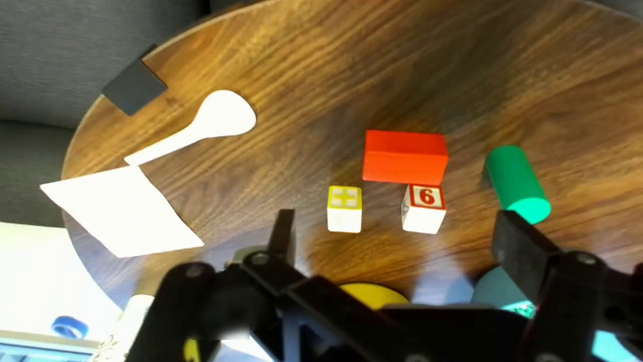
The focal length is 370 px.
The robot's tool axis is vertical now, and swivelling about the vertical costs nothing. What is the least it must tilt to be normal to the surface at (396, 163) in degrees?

2

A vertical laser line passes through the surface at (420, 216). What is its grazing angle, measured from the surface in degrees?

85

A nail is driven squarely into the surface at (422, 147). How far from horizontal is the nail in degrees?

1

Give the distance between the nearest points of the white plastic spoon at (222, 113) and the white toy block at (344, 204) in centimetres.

8.9

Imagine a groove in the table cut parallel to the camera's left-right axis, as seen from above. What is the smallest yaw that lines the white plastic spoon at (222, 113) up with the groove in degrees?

34

